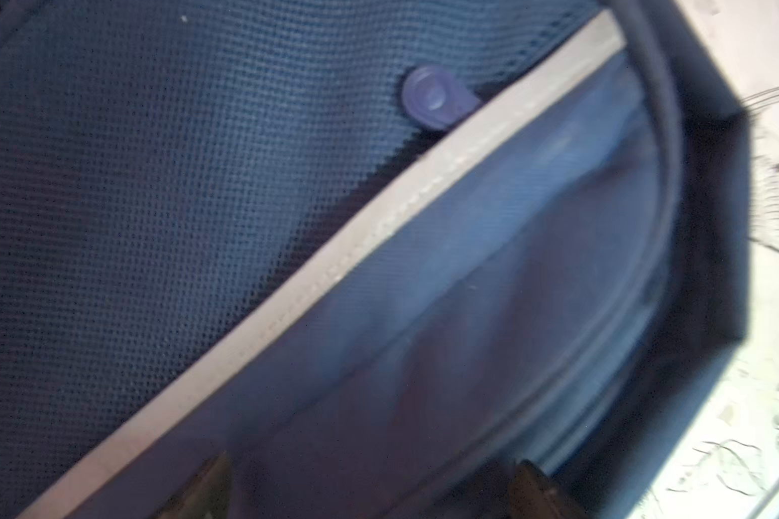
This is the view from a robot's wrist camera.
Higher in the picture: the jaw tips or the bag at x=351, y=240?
the bag at x=351, y=240
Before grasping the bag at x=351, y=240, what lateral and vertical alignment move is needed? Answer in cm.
left: 0.3 cm; up: 5.9 cm
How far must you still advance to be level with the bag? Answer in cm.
1.9 cm
